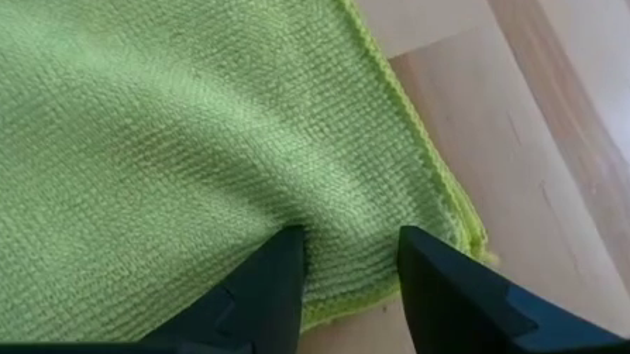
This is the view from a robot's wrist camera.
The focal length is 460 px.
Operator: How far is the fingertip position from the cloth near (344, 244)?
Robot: Approximately 0.2in.
